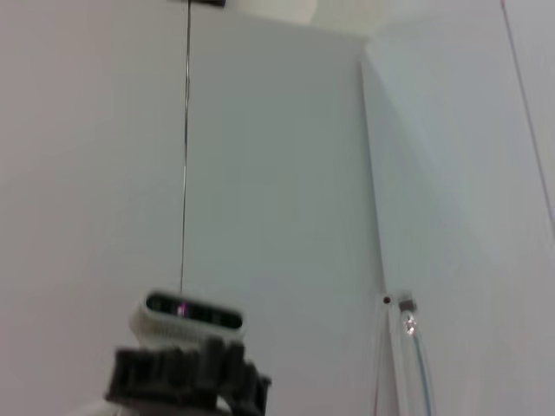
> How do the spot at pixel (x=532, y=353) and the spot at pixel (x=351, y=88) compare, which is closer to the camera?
spot at pixel (x=532, y=353)
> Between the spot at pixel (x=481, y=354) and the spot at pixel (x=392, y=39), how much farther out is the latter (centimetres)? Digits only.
27.5
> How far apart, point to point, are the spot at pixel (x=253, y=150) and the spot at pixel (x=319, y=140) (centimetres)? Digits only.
14.0
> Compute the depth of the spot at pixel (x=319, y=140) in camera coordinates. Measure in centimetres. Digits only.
104.8
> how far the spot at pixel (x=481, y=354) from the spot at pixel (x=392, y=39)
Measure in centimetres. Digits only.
58.9
